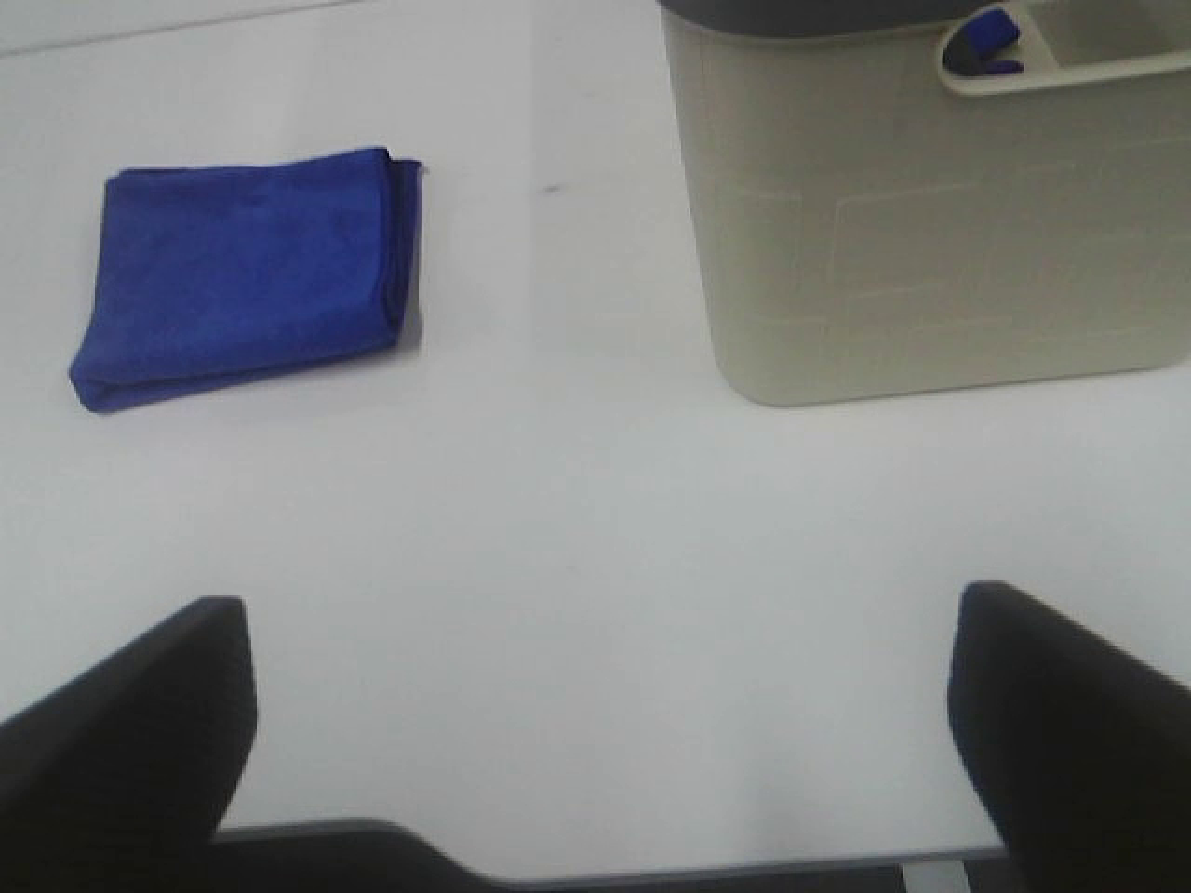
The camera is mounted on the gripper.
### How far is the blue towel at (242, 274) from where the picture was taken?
48 centimetres

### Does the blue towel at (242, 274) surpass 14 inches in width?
no

